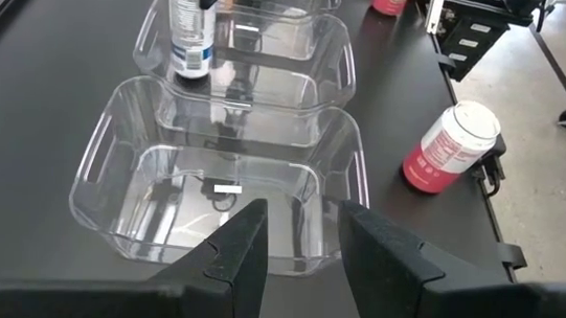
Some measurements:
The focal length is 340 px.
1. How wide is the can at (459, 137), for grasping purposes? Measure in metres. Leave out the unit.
0.063
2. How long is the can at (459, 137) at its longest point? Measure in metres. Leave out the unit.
0.125
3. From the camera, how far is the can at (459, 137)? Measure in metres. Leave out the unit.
0.371
